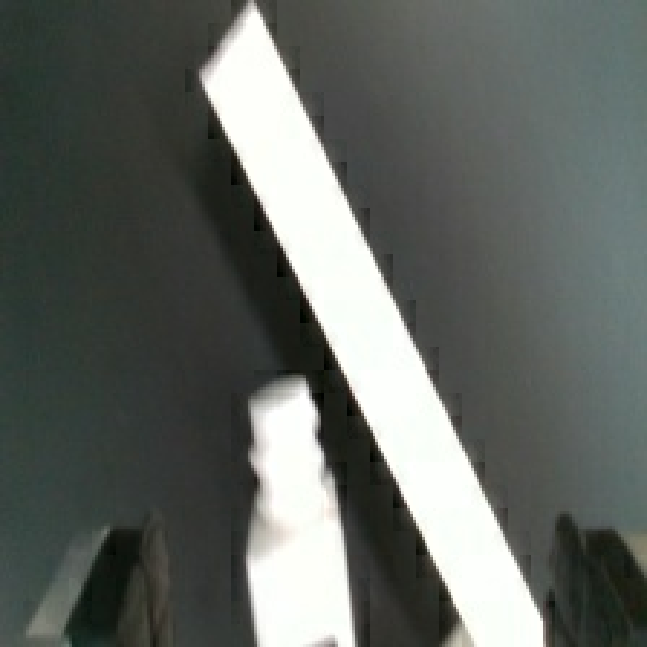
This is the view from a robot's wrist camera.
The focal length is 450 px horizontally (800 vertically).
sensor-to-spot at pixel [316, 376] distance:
17 cm
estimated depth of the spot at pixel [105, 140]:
16 cm
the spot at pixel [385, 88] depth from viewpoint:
17 cm
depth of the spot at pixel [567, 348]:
18 cm
